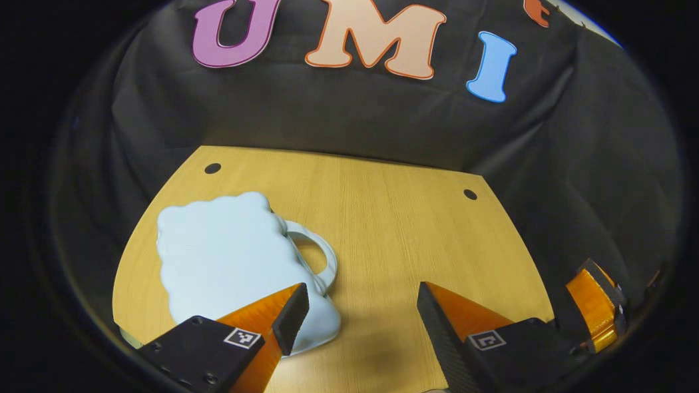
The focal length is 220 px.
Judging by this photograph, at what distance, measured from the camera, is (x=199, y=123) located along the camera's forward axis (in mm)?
532

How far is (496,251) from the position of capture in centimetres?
45.1

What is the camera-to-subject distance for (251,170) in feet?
1.827

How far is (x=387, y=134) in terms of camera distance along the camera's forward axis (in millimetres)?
587

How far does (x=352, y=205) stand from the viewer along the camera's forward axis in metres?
0.507

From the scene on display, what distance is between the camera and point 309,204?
49.1cm

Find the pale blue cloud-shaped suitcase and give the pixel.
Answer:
(227, 260)

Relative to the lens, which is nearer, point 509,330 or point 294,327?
point 509,330

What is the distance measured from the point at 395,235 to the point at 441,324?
1.231 feet

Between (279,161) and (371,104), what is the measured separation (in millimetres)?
318

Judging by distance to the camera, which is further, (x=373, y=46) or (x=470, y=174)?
(x=470, y=174)

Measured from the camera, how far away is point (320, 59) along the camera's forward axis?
0.416 m

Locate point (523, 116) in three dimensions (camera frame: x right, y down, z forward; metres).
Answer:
(0.577, -0.314, 0.489)

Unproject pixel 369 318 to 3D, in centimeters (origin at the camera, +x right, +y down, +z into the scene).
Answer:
(2.9, 23.1, 30.2)

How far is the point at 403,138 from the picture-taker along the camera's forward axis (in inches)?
23.47

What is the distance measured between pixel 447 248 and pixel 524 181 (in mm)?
428

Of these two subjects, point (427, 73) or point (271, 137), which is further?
point (271, 137)

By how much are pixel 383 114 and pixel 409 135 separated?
0.109 m

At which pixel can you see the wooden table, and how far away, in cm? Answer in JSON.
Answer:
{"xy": [400, 236], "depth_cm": 45.2}
